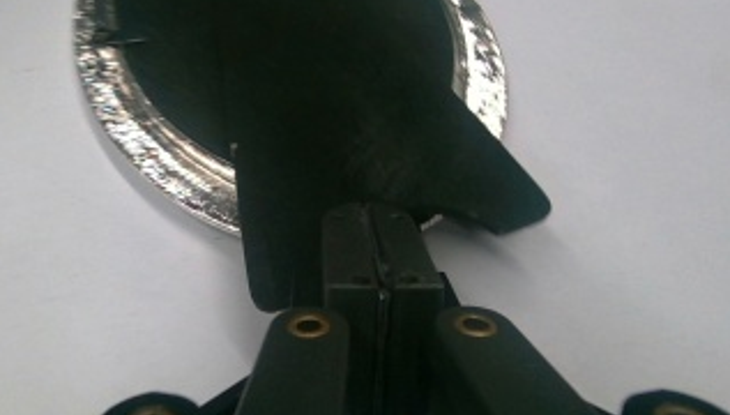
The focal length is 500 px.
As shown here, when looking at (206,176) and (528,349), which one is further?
(206,176)

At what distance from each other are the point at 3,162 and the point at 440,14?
136 millimetres

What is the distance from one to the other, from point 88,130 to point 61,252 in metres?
0.037

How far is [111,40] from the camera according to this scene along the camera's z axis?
5.40 inches

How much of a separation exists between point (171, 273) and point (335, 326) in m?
0.065

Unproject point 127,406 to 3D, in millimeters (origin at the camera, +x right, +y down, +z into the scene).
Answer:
(-28, 24, 56)

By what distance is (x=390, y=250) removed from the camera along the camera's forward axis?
82 millimetres

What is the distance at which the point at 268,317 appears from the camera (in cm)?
10.4

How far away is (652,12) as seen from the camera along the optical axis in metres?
0.185

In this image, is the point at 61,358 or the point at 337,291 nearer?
the point at 337,291

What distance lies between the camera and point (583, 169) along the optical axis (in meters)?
0.146

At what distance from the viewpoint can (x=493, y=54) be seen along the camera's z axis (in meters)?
0.159

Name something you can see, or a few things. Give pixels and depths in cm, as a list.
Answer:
- foil pan (109, 100): 12.4 cm

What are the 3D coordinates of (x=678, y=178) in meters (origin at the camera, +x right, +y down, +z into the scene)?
(0.087, -0.008, 0.148)

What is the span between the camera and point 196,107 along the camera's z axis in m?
0.123

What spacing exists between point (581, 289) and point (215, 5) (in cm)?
13.2

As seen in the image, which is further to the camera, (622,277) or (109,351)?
(622,277)

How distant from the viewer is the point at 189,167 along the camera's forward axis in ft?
0.368
